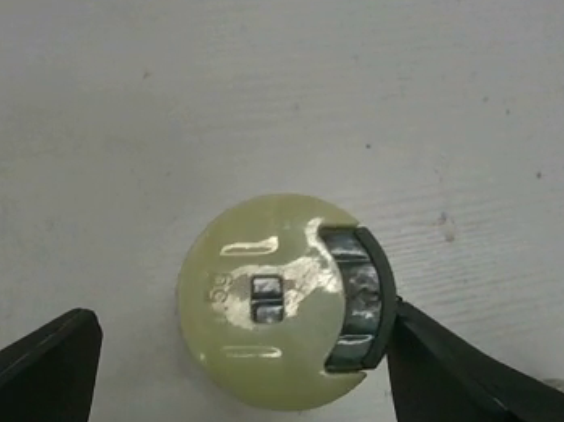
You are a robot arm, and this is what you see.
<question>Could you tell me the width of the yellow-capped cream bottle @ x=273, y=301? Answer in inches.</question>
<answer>~1.8 inches.</answer>
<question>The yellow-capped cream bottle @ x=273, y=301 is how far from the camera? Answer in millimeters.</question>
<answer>~134 millimeters.</answer>
